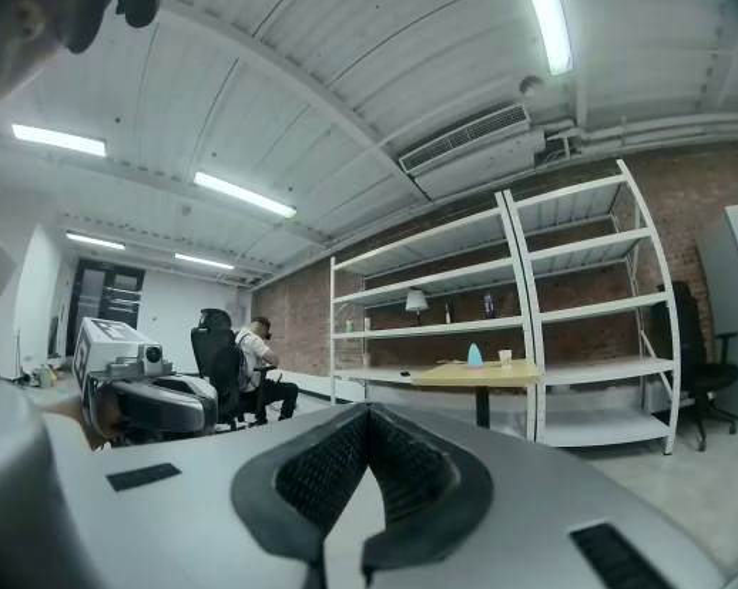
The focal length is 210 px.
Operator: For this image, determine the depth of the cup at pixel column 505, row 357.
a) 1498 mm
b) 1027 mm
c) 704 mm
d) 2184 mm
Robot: b
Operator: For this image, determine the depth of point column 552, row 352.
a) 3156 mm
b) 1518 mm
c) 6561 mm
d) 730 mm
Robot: b
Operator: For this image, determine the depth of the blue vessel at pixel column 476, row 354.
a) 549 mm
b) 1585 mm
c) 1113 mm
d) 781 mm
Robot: c
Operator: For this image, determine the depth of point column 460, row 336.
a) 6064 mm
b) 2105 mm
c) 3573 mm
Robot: b
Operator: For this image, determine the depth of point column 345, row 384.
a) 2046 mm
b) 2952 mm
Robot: b
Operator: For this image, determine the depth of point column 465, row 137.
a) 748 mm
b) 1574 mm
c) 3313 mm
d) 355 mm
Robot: b
